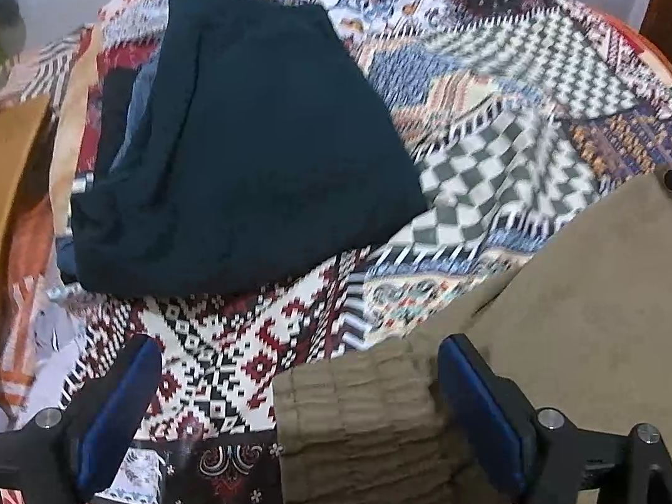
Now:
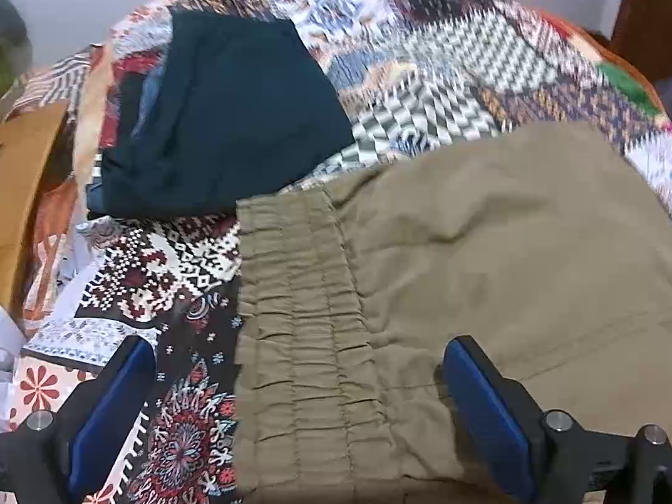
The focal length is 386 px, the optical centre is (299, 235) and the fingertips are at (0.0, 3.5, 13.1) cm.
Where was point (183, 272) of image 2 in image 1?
[188, 375]
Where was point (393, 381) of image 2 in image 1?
out of view
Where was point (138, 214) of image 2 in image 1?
[120, 291]
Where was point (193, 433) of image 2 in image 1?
out of view
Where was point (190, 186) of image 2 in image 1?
[192, 253]
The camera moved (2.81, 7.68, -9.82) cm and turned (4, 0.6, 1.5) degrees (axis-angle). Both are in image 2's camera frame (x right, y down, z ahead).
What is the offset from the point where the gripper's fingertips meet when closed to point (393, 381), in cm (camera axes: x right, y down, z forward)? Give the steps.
In image 1: out of view, so can't triangulate
Depth by eye ~ 12.3 cm
Right of the camera ~ 3.2 cm
Down from the camera ~ 5.0 cm
Offset = (right, down, depth) - fingertips = (3.2, 5.0, 12.3) - (0.0, 3.5, 13.1) = (3.2, 1.5, -0.8) cm
Between the fingers? maybe
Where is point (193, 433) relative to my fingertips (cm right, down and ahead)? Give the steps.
In image 1: out of view, so can't triangulate
Depth by eye ~ 17.5 cm
Right of the camera ~ -5.5 cm
Down from the camera ~ 10.2 cm
Offset = (right, down, depth) - fingertips = (-5.5, 10.2, 17.5) - (0.0, 3.5, 13.1) = (-5.5, 6.7, 4.4) cm
Between the fingers? no
